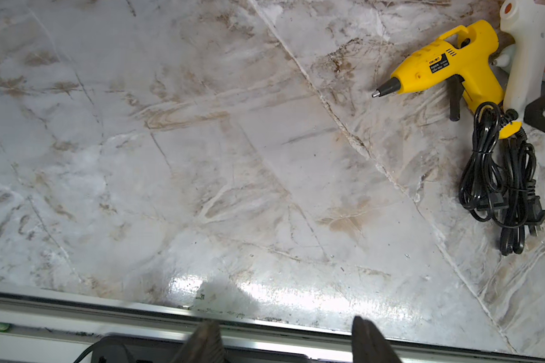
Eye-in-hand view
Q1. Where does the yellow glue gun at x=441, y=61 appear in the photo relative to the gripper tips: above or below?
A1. In the photo, the yellow glue gun at x=441, y=61 is above the gripper tips.

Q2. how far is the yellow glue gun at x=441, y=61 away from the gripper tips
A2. I'd put it at 10.8 inches.

